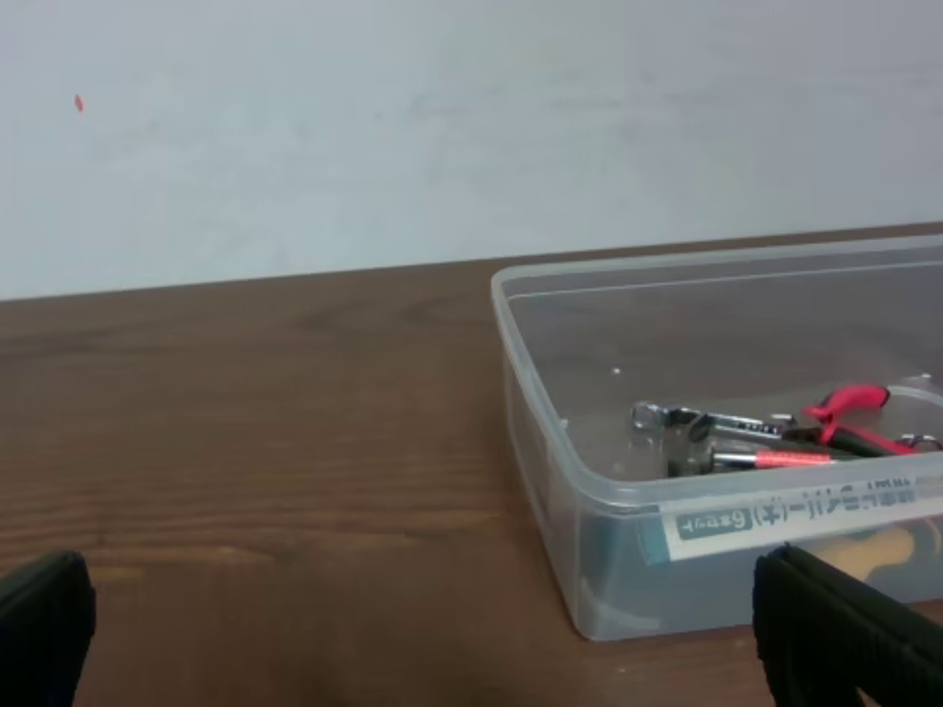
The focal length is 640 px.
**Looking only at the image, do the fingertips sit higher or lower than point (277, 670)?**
In the image, the fingertips appear higher than point (277, 670).

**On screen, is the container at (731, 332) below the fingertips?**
No.

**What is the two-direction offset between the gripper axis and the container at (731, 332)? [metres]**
The alignment correction needed for the container at (731, 332) in the gripper's own frame is 0.181 metres to the right and 0.090 metres down.

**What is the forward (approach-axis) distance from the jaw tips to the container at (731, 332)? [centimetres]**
Counting only the direction the gripper points, the container at (731, 332) is ahead of the jaw tips by 29.0 centimetres.

